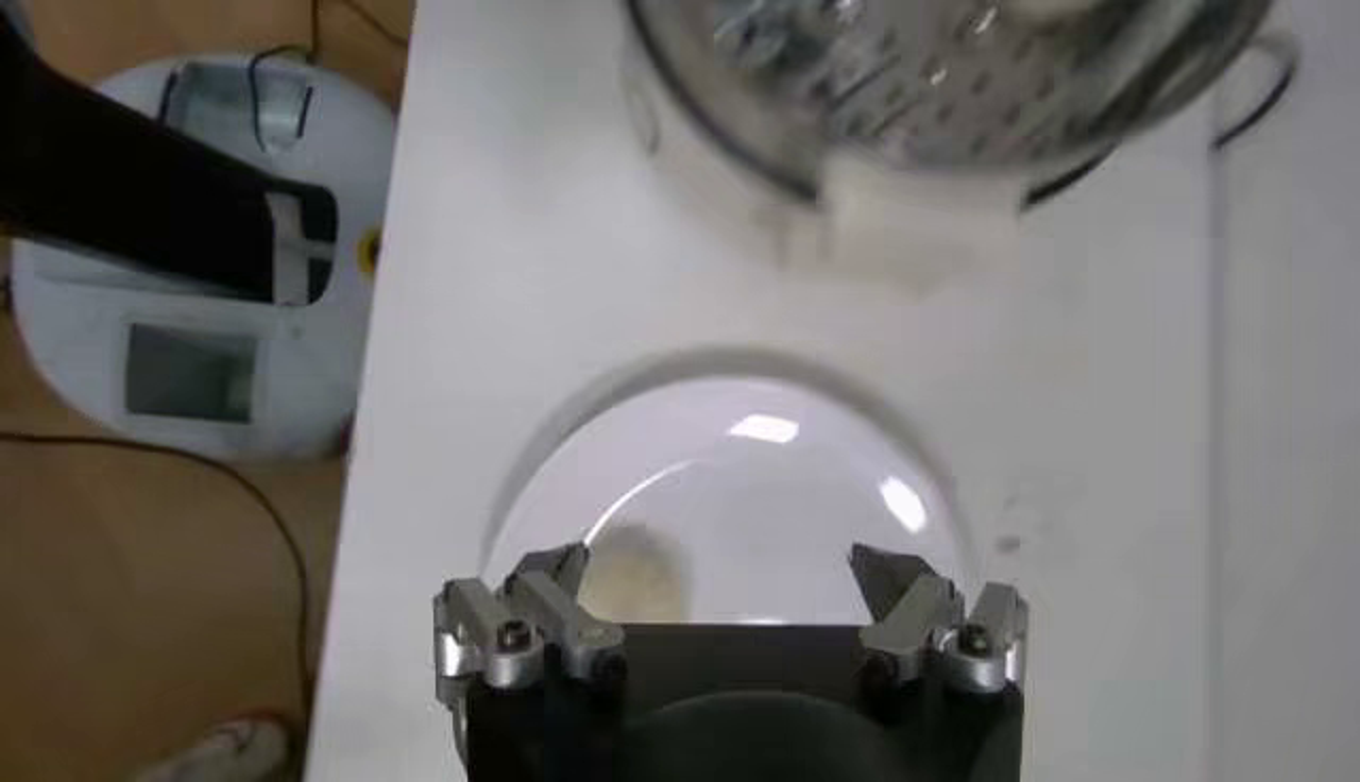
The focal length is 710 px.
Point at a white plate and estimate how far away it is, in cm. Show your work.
Location: (719, 485)
Opposite edges: (520, 498), (945, 503)
Apparent size = √((945 − 520)² + (503 − 498)²) = 425 px
Actual size ≈ 27.1 cm
Depth = focal length × actual size / apparent size = 710 × 27.1 / 425 = 45.3 cm
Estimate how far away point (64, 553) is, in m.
1.130
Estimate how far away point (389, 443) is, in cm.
45.7
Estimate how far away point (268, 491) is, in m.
1.154
